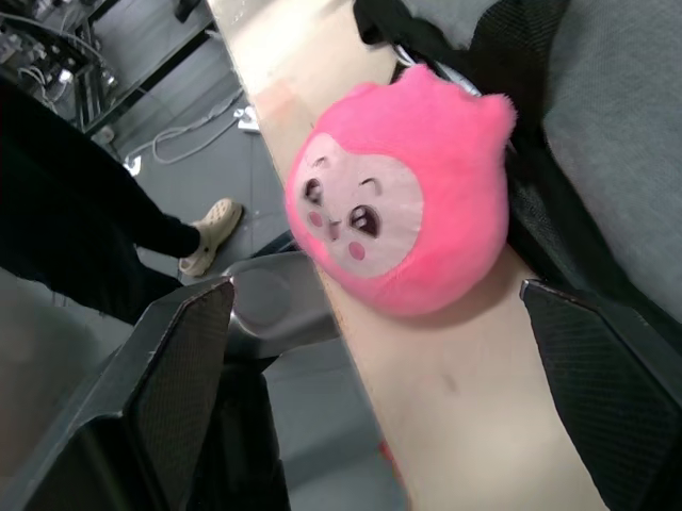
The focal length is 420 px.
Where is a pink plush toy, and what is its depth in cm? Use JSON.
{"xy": [396, 186], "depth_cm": 14.3}
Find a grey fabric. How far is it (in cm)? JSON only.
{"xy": [614, 116], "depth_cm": 12.0}
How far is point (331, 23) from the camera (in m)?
0.28
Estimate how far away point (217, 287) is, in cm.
9.6
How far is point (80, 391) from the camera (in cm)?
6.2
